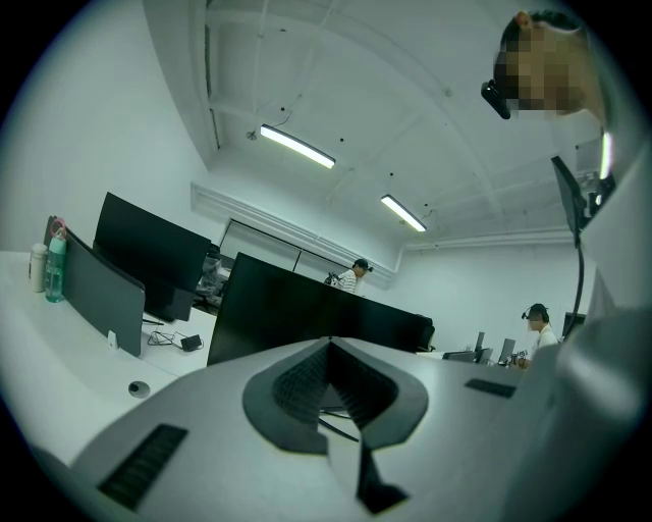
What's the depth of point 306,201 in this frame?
About 3.20m.
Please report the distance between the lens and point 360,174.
2.64m, roughly.
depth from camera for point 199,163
Looks like 2.12m.
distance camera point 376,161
Roughly 2.31m.
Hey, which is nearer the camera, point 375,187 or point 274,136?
Point 274,136, it seems.
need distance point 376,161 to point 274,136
Somewhere around 1.69m.
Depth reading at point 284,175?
Roughly 3.06m from the viewpoint.
